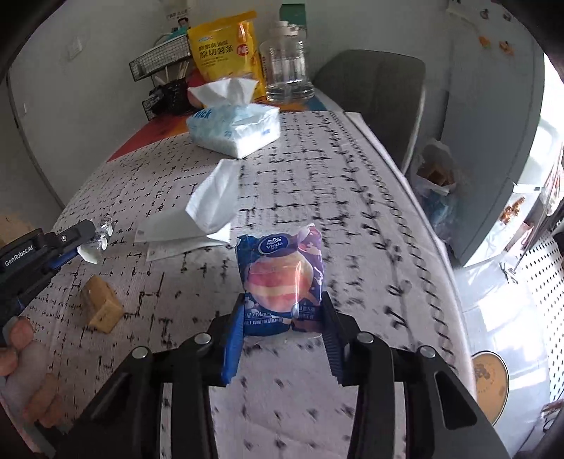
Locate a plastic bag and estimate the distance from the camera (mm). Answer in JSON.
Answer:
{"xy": [434, 176], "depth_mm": 811}

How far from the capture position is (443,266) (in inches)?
5.95

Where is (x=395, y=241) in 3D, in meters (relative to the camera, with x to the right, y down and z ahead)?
(0.099, -0.001, 0.172)

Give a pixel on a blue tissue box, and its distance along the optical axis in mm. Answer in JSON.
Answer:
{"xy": [234, 125], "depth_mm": 255}

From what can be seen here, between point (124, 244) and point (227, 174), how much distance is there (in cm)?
17.2

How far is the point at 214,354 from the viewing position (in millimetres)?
69

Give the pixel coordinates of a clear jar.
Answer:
(287, 70)

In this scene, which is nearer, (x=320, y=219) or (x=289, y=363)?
(x=289, y=363)

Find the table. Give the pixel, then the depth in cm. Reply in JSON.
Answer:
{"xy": [352, 212], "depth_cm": 19.8}

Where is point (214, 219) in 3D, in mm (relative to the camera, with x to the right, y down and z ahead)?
(-46, -16, 142)

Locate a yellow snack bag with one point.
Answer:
[222, 45]

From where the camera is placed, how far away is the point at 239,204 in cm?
22.2

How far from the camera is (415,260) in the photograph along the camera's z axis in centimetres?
15.7

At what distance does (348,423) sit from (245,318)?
3.61 inches

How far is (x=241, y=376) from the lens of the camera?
11.8 cm

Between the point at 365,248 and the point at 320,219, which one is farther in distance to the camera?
the point at 320,219

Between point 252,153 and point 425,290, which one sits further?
point 252,153

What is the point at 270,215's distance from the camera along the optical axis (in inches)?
8.11

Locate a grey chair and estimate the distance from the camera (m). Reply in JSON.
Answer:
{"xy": [373, 88], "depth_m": 0.580}

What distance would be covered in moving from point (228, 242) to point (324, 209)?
9.4 cm

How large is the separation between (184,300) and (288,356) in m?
0.09

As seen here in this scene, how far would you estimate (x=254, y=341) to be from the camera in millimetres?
134

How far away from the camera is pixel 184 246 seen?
0.628 feet
